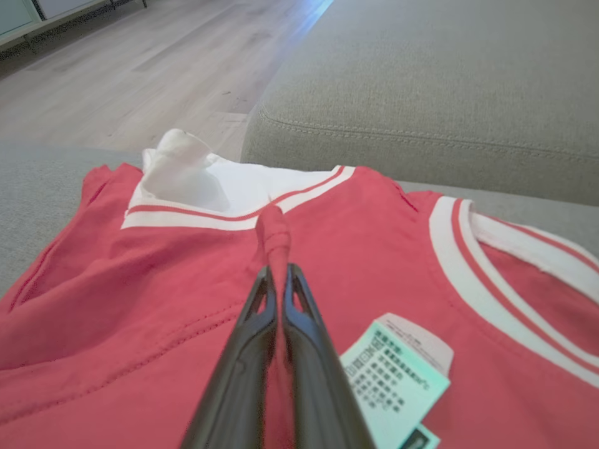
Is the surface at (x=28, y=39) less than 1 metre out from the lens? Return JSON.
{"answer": false}
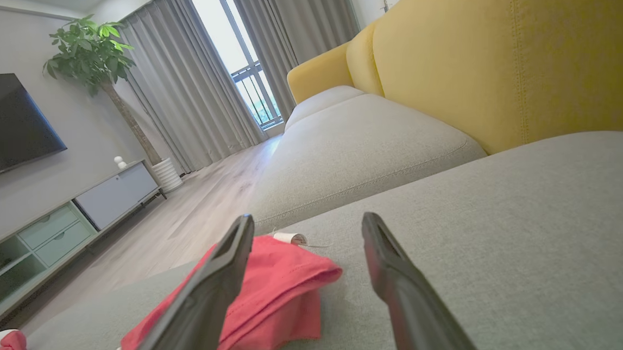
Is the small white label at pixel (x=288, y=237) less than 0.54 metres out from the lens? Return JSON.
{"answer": true}
